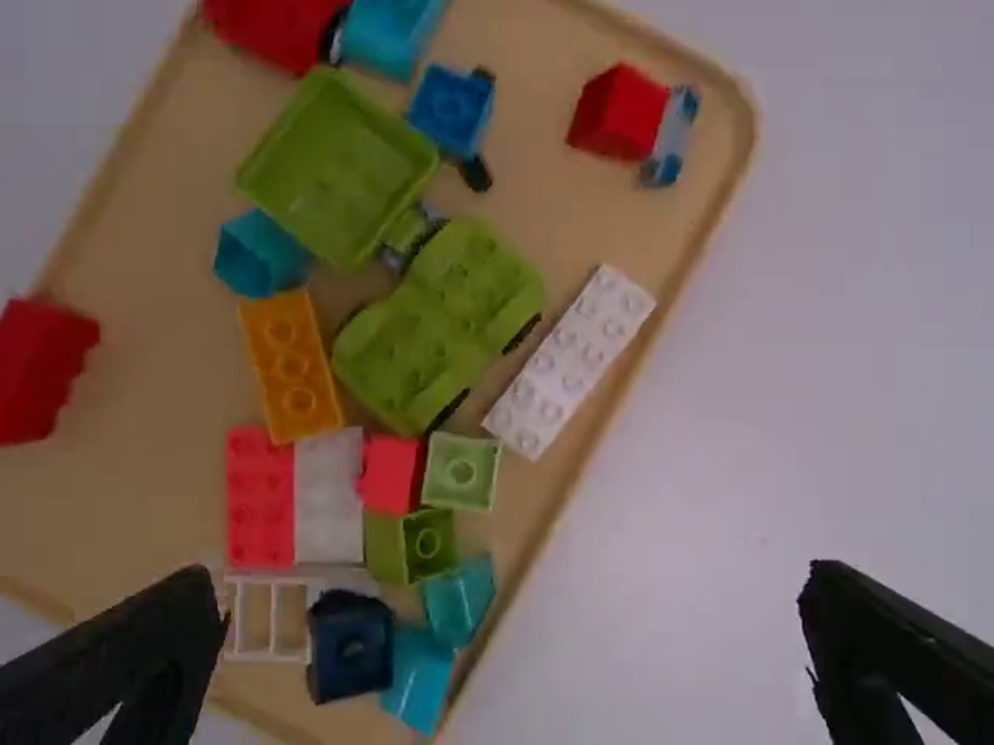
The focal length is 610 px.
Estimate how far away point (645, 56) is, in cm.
29.4
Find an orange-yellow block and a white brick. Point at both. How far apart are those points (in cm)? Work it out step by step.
Orange-yellow block: pixel (289, 363), depth ≈ 27.0 cm
White brick: pixel (572, 360), depth ≈ 28.5 cm
Gap across the image ≈ 12.8 cm
Depth gap = 28.5 - 27.0 = 1.5 cm
Straight-line distance = √(gap across the image² + depth gap²) = √(12.8² + 1.5²) = 12.9 cm
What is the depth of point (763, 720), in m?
0.297
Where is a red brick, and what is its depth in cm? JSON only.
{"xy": [39, 370], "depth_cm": 26.6}
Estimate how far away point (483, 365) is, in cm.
26.9
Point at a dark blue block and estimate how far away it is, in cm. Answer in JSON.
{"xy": [350, 646], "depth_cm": 24.3}
